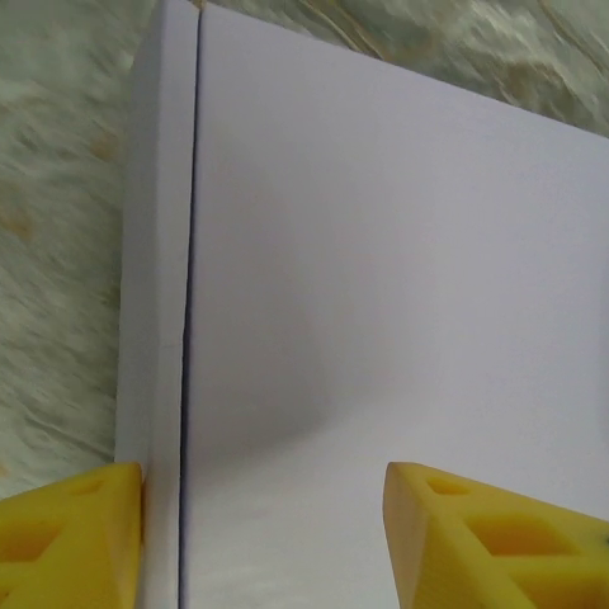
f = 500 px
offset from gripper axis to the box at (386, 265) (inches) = right by 1.1 and up by 1.2
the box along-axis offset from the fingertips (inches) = 1.6
